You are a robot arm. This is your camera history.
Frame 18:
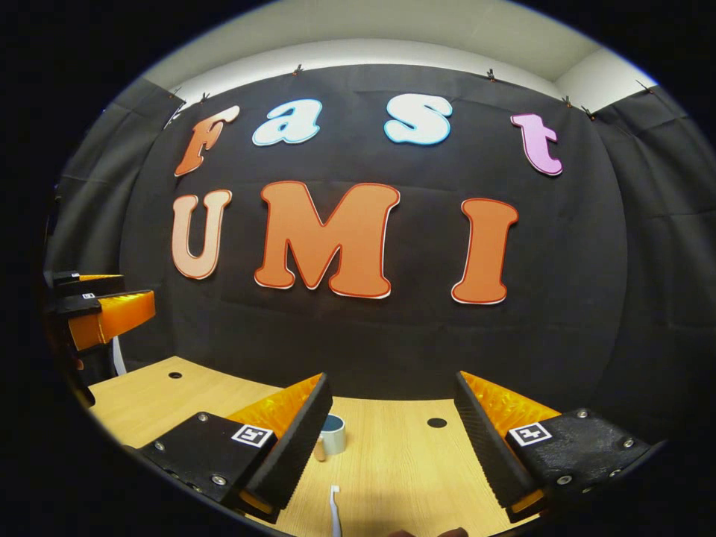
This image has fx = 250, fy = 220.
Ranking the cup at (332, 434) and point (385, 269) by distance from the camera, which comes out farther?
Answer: point (385, 269)
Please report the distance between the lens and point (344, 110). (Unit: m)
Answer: 0.580 meters
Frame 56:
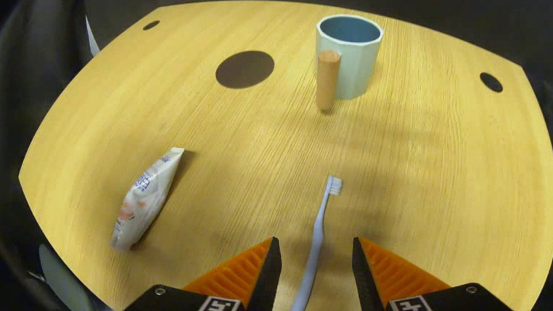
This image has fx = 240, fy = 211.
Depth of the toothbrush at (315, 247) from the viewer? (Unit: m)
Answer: 0.198 meters
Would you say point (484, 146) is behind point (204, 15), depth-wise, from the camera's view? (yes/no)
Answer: no
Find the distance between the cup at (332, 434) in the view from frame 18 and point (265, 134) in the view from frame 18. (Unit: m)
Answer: 0.886 meters
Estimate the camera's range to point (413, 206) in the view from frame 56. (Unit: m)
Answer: 0.201 meters
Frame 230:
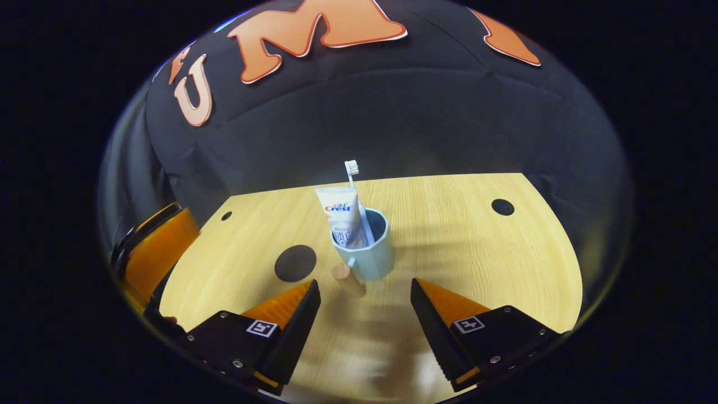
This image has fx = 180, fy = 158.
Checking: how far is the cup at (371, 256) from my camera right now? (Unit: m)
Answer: 0.210 meters
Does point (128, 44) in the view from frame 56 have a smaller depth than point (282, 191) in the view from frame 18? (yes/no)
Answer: yes
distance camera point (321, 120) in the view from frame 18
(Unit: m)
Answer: 0.586 meters
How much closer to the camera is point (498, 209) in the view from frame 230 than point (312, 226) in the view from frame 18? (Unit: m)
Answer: 0.283 meters
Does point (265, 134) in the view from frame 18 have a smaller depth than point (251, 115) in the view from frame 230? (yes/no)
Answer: no
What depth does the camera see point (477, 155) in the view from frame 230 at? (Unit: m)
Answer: 0.345 meters
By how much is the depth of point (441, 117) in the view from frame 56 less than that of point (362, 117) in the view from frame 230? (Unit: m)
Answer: 0.073 meters
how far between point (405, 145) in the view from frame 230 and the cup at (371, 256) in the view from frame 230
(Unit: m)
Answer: 0.279 meters
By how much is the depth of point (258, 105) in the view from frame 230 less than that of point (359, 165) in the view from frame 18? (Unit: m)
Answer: 0.283 meters
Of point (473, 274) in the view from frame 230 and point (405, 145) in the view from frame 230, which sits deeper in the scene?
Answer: point (405, 145) in the view from frame 230
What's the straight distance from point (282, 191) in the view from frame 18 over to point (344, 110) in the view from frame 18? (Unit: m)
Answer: 0.344 meters
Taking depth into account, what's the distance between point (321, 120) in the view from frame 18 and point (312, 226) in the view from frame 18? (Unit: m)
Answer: 0.383 meters
